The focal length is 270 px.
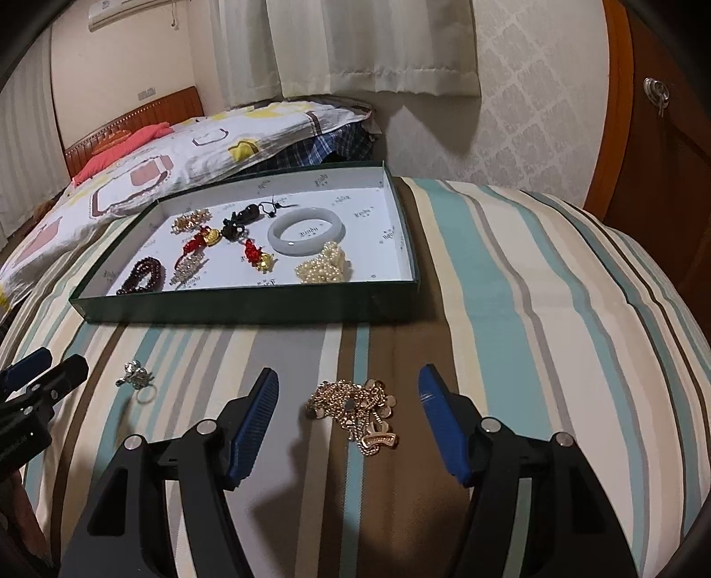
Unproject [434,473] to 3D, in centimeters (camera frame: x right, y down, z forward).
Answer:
(4.1, 7.9, 10.5)

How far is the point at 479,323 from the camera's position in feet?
0.531

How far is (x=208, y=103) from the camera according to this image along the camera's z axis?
168.5cm

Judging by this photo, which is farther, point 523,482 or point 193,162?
point 193,162

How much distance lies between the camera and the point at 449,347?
15.2 cm

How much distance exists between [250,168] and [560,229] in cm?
70.9

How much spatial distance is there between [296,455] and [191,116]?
2.793 metres

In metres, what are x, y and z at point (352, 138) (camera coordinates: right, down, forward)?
(0.017, -0.532, 0.755)

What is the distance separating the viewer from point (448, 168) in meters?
0.704

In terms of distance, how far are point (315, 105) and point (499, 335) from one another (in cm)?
96.9

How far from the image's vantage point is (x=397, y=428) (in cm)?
12.3

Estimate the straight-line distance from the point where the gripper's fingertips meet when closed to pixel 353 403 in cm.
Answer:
1.3

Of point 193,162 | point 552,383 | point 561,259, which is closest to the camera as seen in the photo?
point 552,383

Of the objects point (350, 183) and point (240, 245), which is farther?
point (350, 183)

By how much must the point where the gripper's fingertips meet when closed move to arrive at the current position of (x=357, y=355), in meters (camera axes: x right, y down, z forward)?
(0.005, -0.007, 0.025)

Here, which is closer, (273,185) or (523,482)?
(523,482)

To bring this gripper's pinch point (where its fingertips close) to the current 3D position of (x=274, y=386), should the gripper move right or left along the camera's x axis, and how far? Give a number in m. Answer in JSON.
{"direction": "left", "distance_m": 0.032}

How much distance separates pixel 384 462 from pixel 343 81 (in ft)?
3.003

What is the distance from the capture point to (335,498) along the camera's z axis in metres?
0.101

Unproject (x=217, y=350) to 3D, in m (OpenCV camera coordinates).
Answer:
(-0.085, 0.030, 0.163)

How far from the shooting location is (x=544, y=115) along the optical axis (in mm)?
392

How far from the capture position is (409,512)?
3.66 inches

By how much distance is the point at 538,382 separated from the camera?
0.422 ft

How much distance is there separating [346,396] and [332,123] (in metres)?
0.827

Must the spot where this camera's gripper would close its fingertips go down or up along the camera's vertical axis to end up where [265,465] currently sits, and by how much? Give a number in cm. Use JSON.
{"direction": "down", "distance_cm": 4.2}

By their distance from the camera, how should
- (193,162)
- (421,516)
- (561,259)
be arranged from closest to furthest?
(421,516) → (561,259) → (193,162)

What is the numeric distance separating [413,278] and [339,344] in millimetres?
58
